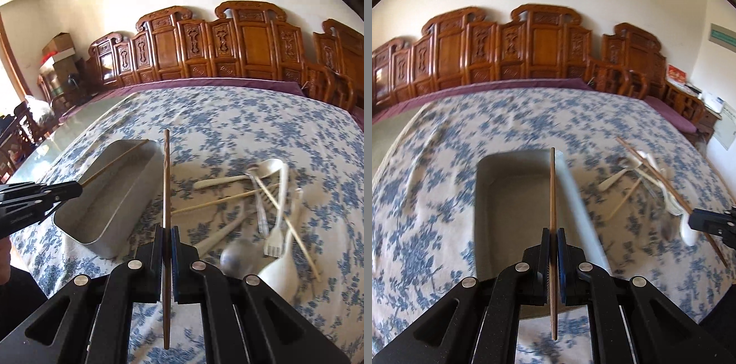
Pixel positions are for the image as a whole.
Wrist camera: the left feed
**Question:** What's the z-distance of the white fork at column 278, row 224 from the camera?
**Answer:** 204 mm

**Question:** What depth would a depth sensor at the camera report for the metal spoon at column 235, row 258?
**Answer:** 192 mm

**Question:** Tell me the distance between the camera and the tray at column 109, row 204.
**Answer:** 288 mm

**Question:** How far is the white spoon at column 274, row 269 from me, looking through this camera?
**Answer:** 153 mm

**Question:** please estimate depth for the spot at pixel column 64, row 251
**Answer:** 232 mm

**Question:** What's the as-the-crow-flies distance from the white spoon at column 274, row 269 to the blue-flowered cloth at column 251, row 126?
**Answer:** 323 mm

